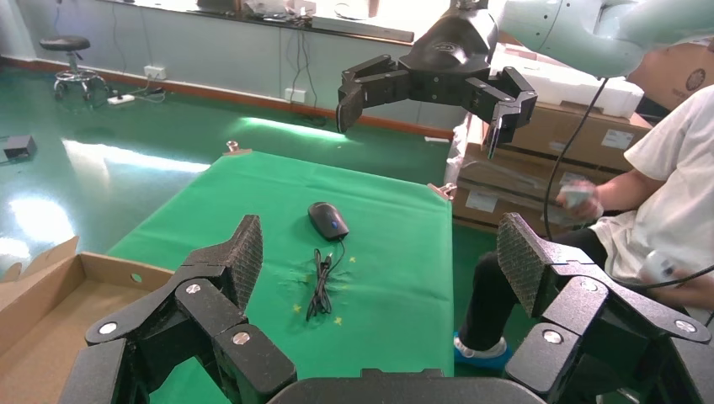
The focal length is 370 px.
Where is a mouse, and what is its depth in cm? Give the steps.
Position in the image: (328, 221)
Endpoints: (316, 228), (340, 213)
Apparent size = √((340 - 316)² + (228 - 213)²) = 28 px
Real size ≈ 5.8 cm
Depth = focal length · real size / apparent size = 370 · 5.8 / 28 = 76.6 cm
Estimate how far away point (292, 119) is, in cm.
322.1
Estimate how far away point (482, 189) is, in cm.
199.7
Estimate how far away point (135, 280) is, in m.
0.551
